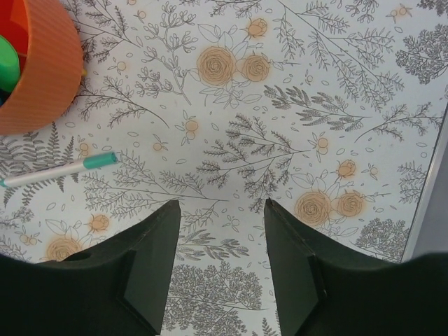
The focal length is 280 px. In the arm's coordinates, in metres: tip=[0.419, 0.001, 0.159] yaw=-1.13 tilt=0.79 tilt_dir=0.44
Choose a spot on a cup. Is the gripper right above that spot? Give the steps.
Cup: pixel (35, 77)
Where the gripper would land: (224, 177)
Offset right in the image ~ -0.143 m
Offset up in the image ~ 0.085 m
Image right, in the arm's axes = (cos(yaw), sin(yaw)) = (cos(-1.13), sin(-1.13)) = (0.427, -0.904)
Image up, in the arm's axes = (-sin(yaw), cos(yaw)) = (0.904, 0.427)
Move = offset right * image right + offset up * image up = -0.143 * (0.427, -0.904) + 0.085 * (0.904, 0.427) = (0.016, 0.166) m
Target = tip + move = (0.419, 0.001) + (0.016, 0.166) = (0.435, 0.167) m
Length of the move = sqrt(0.016**2 + 0.166**2) = 0.167 m
Lined up (within 0.02 m)? 0.167 >= 0.02, so no
